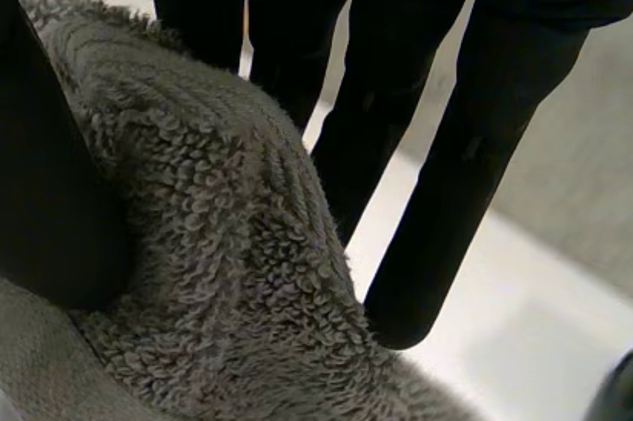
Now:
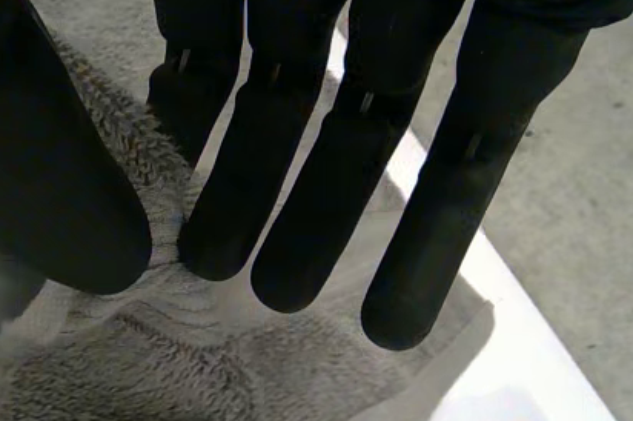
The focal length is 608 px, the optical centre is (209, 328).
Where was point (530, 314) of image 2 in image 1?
[506, 231]
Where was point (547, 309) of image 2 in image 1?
[517, 221]
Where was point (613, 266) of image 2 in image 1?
[558, 164]
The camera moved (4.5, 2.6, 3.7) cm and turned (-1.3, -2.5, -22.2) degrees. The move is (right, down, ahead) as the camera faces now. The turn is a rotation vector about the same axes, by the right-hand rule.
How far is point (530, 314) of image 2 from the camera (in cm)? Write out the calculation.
Same point in image 1: (506, 231)
Lens distortion: small
With the camera's turn undone = (506, 231) rotated by (1.3, 2.5, 22.2) degrees = (557, 343)
Disparity in y = 343 - 314 = 29 px
Pixels from centre = 343 - 328 = 15 px
Depth = (focal length · move down - pixels from centre · move ahead) / disparity = (608 · 2.6 - 15 · 3.7) / 29 = (1580.8 - 55.5) / 29 = 1525.3 / 29 = 52.6 cm
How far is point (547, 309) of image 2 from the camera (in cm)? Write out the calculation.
Same point in image 1: (517, 221)
Lens distortion: small
With the camera's turn undone = (517, 221) rotated by (1.3, 2.5, 22.2) degrees = (572, 337)
Disparity in y = 337 - 309 = 28 px
Pixels from centre = 337 - 328 = 9 px
Depth = (focal length · move down - pixels from centre · move ahead) / disparity = (608 · 2.6 - 9 · 3.7) / 28 = (1580.8 - 33.3) / 28 = 1547.5 / 28 = 55.3 cm
